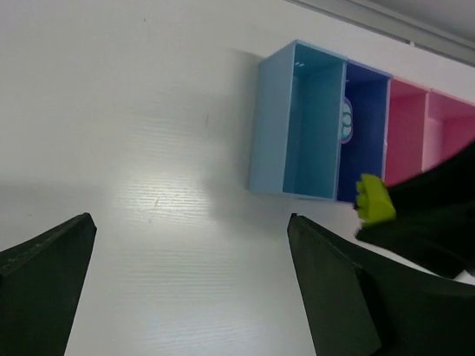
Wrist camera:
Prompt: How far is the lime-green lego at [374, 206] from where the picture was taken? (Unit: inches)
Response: 11 in.

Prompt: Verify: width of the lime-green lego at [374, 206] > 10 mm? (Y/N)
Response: Y.

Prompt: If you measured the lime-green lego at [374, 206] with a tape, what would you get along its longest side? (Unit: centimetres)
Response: 4 cm.

